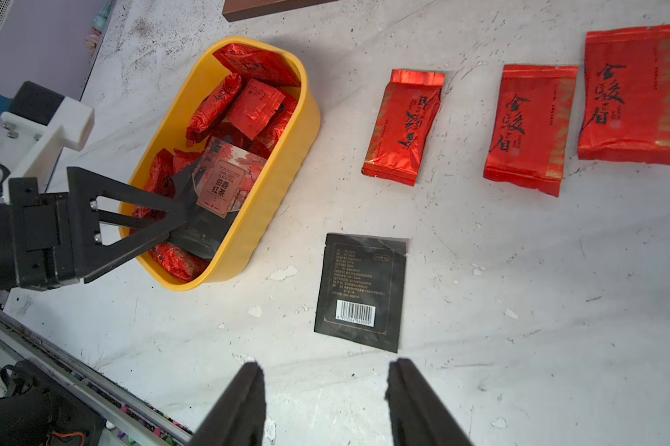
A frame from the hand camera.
From the fingertips, how would one move along the gripper's axes to arrive at the red sachet at [630, 57]? Reply in plain English.
=> To get to the red sachet at [630, 57]: 235mm right, 78mm up and 195mm forward.
Left or right: which way must the jaws travel to line up with the red-and-black tea bag at [537, 89]? Reply in plain English.
=> It's right for the red-and-black tea bag at [537, 89].
Distance the end effector must still advance to come level with the red-and-black tea bag at [537, 89]? Reply in plain English.
=> Approximately 205mm.
Tell me the up/down offset of the red-and-black tea bag at [537, 89] relative to the end effector's line of sight in the wrist image. Reply in plain English.
=> 55mm up.
